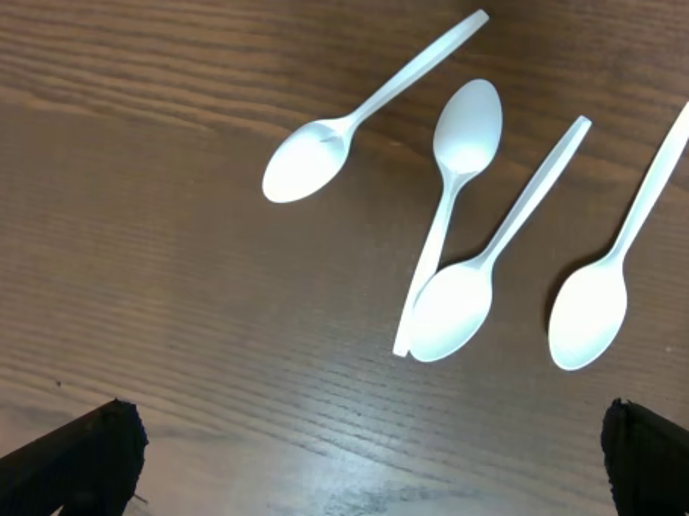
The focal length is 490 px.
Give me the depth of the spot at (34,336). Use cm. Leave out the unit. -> 32.3
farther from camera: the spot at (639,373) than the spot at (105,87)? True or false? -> False
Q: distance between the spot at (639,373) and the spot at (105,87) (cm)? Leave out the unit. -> 36.9
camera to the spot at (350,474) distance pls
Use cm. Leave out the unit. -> 29.1
